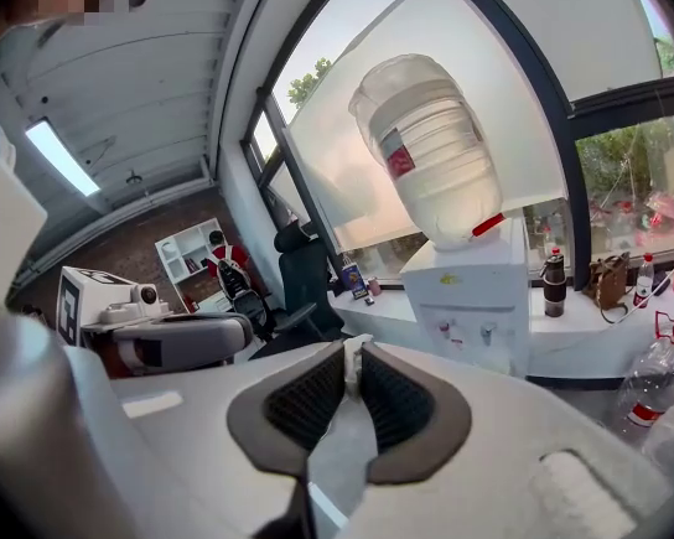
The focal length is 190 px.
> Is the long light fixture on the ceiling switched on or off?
Switched on
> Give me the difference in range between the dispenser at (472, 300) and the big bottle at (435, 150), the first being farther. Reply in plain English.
The dispenser at (472, 300) sits deeper in the scene than the big bottle at (435, 150), by 5.2 cm.
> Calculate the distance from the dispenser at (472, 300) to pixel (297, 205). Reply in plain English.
The Euclidean distance from the dispenser at (472, 300) to pixel (297, 205) measures 192.9 cm.
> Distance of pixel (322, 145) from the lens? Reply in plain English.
Pixel (322, 145) lies at roughly 123.7 cm from the camera.
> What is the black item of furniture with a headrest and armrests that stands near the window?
An office chair
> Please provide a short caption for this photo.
Gripper view of a bright workspace
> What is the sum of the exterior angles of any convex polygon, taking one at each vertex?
The exterior angles of any convex polygon sum to 360 degrees.
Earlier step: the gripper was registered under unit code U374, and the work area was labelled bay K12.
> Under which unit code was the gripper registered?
U374
